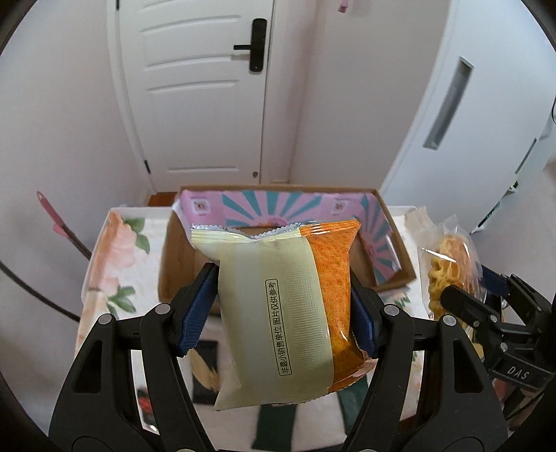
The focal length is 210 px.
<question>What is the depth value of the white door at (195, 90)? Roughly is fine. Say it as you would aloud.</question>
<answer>eighty-eight centimetres</answer>
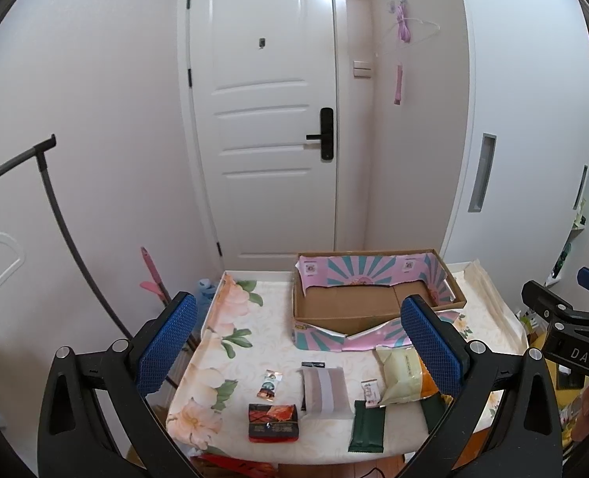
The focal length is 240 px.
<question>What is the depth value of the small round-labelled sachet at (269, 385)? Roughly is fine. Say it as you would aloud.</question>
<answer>thirty-six centimetres</answer>
